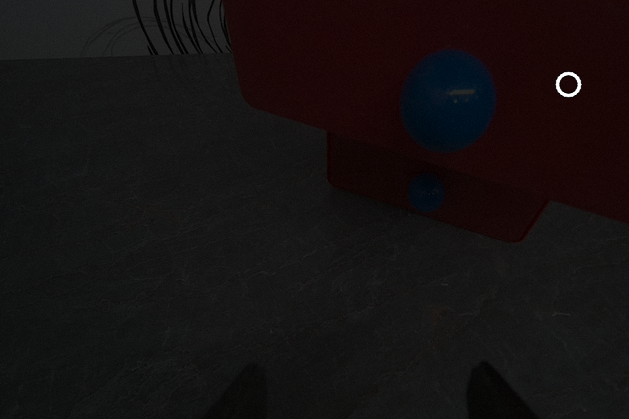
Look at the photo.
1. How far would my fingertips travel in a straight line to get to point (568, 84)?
0.100m
